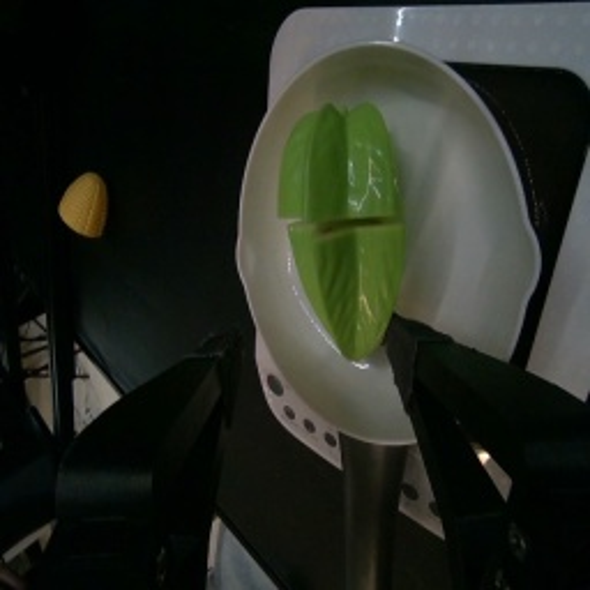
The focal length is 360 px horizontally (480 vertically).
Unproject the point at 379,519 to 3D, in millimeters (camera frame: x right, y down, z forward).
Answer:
(36, 73, 156)

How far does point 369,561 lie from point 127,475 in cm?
12.6

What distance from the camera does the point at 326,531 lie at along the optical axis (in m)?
0.24

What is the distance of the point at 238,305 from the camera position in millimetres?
247

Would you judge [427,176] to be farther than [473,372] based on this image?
Yes

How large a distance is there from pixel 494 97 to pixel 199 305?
0.21m

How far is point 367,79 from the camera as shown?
127 mm

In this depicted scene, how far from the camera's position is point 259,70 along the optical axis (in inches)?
8.03

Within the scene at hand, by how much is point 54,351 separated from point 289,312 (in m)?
0.38

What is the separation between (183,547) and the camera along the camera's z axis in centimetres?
9.9

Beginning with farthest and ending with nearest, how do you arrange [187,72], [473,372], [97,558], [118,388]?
[118,388]
[187,72]
[473,372]
[97,558]

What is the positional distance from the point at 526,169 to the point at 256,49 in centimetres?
14.5

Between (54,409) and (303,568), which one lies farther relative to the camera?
(54,409)

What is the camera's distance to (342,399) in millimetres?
158

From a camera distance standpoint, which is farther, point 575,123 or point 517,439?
point 575,123

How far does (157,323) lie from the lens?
1.020ft

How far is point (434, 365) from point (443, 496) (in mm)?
29

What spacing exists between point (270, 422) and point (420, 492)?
0.348 ft

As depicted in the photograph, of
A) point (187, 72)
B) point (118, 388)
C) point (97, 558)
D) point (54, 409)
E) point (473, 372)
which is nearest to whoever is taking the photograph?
point (97, 558)

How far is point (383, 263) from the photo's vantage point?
0.13 metres

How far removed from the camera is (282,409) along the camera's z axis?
22.1 centimetres

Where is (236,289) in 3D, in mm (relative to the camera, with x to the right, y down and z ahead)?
(-41, -2, 245)

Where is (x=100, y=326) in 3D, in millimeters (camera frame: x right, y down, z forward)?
(-207, 26, 378)
